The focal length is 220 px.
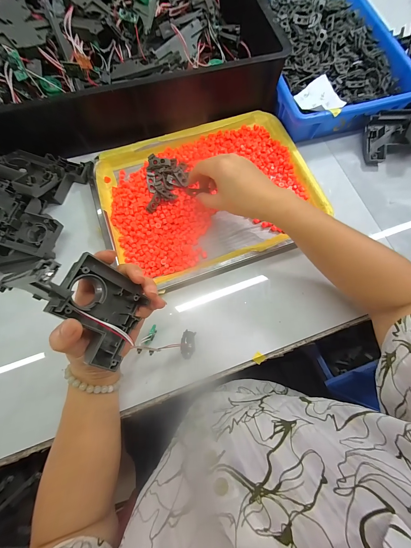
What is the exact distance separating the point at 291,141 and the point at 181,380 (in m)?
0.43

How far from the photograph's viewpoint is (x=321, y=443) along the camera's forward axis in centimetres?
19.2

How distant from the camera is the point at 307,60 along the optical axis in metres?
0.42

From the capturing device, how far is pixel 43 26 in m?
0.32

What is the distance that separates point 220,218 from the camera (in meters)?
0.37

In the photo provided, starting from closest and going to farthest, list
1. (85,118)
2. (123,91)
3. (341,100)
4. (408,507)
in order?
(408,507) < (123,91) < (85,118) < (341,100)

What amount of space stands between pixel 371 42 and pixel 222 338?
612mm

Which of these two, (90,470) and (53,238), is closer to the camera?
(90,470)

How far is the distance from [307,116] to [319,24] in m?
0.25

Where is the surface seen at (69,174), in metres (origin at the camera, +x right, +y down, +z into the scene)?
(-0.228, -0.166, 0.376)

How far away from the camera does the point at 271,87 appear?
387 mm

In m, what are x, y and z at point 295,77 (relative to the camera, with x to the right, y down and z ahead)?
(0.166, -0.364, 0.415)

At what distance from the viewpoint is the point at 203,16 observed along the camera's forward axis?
395mm

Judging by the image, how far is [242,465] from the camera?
20.6 centimetres

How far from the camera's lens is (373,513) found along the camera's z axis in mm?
147

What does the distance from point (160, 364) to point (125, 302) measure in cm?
12.7

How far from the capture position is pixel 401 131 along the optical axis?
0.39m

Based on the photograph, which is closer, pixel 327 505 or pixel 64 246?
pixel 327 505

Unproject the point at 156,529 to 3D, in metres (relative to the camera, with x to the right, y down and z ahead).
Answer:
(-0.040, 0.206, 0.181)

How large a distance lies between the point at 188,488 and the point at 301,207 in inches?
11.94

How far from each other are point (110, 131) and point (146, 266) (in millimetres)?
253

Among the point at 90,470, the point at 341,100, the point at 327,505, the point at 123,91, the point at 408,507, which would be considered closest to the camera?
the point at 408,507

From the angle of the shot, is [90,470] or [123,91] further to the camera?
[123,91]
